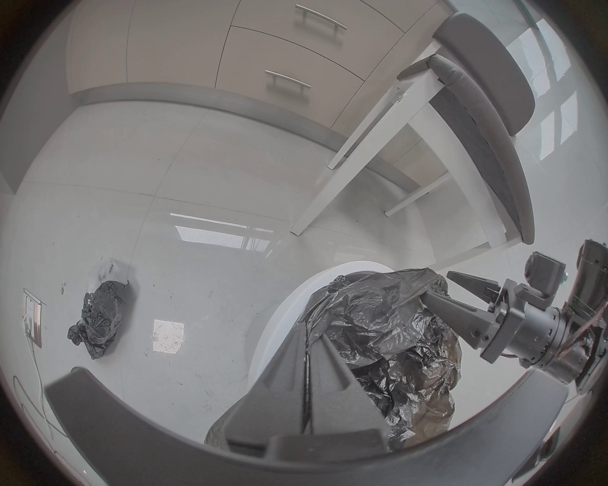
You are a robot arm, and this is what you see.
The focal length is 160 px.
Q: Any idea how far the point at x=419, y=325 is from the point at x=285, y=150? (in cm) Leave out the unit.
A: 63.2
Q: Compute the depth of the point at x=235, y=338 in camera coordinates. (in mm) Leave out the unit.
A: 281
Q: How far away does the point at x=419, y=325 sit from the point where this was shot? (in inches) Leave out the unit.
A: 3.8
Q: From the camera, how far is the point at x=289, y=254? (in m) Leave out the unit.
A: 0.406
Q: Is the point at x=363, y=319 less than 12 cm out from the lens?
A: Yes.
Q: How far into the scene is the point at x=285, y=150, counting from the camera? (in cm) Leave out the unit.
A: 55.6
